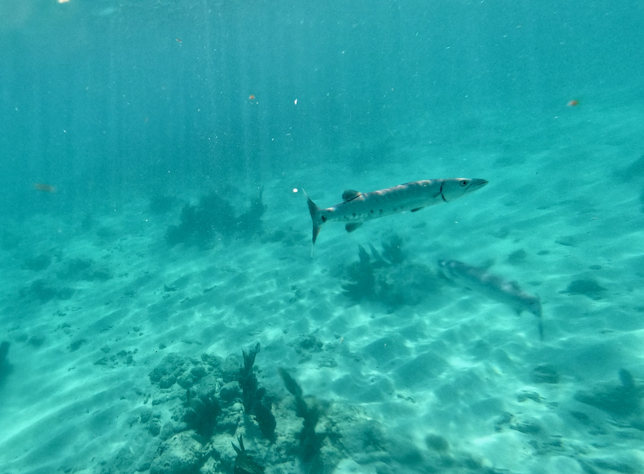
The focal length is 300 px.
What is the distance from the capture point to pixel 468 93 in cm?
5056

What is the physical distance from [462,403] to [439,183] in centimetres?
387

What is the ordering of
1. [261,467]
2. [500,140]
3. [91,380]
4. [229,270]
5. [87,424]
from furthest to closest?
1. [500,140]
2. [229,270]
3. [91,380]
4. [87,424]
5. [261,467]

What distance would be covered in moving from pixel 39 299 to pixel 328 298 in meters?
13.6

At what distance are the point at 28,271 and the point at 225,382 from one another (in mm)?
17970

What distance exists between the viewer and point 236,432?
5078mm

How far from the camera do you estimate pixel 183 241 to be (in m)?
15.5

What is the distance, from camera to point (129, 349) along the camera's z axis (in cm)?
893

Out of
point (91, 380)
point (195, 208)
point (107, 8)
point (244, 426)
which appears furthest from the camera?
point (107, 8)

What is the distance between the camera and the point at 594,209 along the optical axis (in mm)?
10328

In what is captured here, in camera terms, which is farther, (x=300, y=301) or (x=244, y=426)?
(x=300, y=301)

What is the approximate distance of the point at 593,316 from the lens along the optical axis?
19.9 ft

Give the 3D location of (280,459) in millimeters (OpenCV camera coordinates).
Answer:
(-652, 3458, 4691)

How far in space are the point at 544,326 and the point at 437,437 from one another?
3.40 metres

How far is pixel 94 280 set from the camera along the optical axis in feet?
45.9

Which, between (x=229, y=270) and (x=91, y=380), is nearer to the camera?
(x=91, y=380)

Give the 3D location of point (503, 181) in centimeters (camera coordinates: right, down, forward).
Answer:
(901, -276, 1497)

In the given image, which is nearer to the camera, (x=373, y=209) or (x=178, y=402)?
(x=373, y=209)

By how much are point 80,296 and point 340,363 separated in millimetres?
12471

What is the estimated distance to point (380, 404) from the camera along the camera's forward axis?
552 cm

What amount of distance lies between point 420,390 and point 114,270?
48.1 feet

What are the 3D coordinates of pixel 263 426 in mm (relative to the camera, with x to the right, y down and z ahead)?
(-962, 3095, 4930)

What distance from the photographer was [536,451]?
169 inches
